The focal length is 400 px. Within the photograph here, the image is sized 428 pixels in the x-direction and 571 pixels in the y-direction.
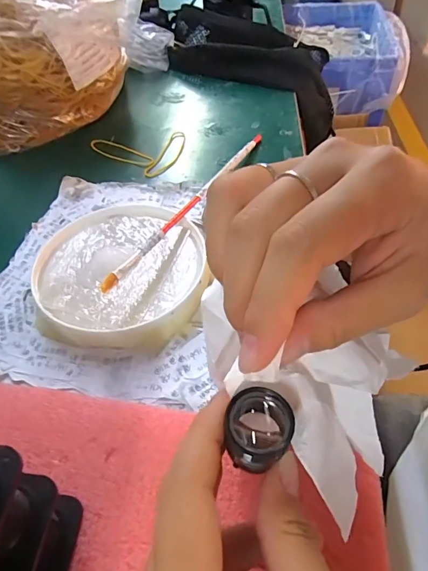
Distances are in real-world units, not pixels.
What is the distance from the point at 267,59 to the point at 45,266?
367 mm

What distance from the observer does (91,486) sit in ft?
0.639

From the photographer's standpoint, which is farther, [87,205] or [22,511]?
[87,205]

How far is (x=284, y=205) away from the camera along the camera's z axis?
134 mm

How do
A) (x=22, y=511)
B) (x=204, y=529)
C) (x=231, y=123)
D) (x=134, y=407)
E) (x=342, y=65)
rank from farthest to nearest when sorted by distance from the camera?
(x=342, y=65), (x=231, y=123), (x=134, y=407), (x=22, y=511), (x=204, y=529)

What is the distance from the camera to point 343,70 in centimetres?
117.4

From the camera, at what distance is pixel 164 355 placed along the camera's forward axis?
0.247 meters

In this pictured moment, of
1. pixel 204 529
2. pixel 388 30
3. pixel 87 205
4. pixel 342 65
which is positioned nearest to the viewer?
pixel 204 529

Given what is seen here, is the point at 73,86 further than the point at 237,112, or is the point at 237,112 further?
the point at 237,112

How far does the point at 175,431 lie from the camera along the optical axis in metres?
0.209

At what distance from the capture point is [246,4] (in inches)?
21.39

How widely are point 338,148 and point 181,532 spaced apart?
5.21 inches

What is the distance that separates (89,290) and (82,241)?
49 mm

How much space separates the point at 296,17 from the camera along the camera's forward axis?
147.6cm

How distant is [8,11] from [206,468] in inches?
16.39

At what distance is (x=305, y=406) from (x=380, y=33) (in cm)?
158.4

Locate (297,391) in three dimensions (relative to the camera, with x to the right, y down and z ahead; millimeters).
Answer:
(31, 39, 148)

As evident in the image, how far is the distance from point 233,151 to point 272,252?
0.295 metres

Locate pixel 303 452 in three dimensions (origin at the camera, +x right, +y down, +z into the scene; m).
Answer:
(0.032, 0.060, 0.145)

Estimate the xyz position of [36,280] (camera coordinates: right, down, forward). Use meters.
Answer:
(-0.121, -0.003, 0.274)

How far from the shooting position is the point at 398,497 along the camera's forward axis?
1.277 ft

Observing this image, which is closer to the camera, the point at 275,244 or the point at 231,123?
the point at 275,244

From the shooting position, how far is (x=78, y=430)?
213 mm
